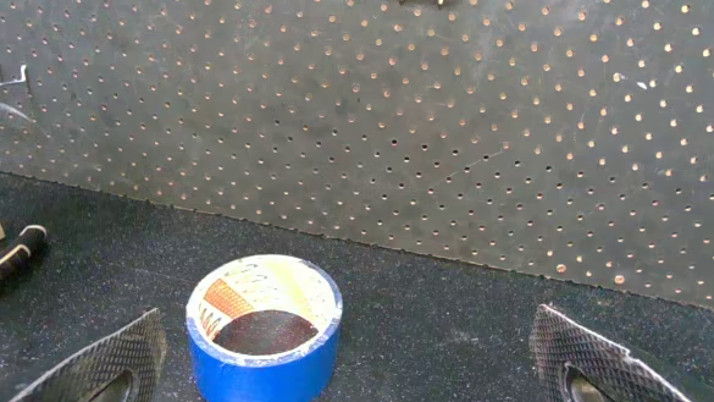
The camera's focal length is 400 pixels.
Input: Should a planner that only sees the right half of the picture be able to grasp the pegboard at (499,128)?
Output: yes
Input: Which side of the tape roll is its far side from the gripper, left or right, as the camera sees it?
Output: left
